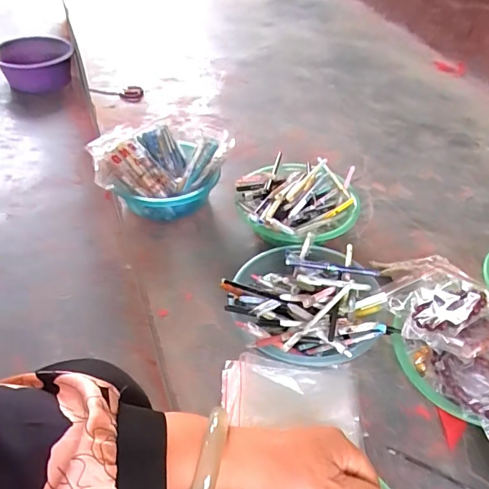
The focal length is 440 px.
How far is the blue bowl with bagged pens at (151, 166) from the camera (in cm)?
90.1
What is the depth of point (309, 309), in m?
0.62
